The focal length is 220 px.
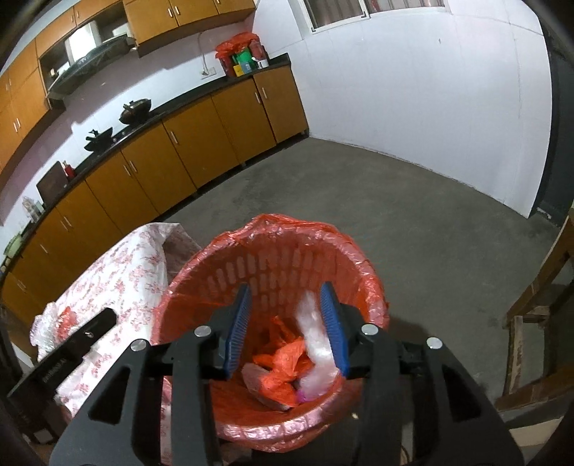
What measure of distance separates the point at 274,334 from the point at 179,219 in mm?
1440

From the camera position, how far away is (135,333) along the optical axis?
0.237 meters

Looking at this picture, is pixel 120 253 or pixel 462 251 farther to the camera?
pixel 462 251

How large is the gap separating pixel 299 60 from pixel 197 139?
3.443ft

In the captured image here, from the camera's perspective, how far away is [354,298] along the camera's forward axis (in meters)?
0.230

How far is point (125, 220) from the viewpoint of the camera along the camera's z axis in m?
1.424

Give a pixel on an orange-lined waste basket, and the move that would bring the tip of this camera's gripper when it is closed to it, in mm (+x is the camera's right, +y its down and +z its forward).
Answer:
[280,233], offset (-10, -36, 180)

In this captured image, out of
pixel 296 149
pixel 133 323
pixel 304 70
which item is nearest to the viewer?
pixel 133 323

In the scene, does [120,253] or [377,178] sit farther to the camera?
[377,178]

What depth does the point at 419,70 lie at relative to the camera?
0.759m

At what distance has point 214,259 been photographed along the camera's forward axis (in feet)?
1.054

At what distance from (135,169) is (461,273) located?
2.001 meters

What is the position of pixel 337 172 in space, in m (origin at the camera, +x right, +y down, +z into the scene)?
(0.328, -0.394, 1.375)

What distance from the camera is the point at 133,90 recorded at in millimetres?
1349

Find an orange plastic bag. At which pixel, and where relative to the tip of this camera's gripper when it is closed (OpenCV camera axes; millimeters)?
(280,369), offset (-12, 187, 184)

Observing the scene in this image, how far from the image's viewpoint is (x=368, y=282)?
0.683 feet

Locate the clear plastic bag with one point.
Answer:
(316, 344)

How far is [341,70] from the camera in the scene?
118.7 cm

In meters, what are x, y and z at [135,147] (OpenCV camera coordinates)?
(-1.101, -0.620, 1.241)

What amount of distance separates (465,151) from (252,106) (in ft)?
5.098
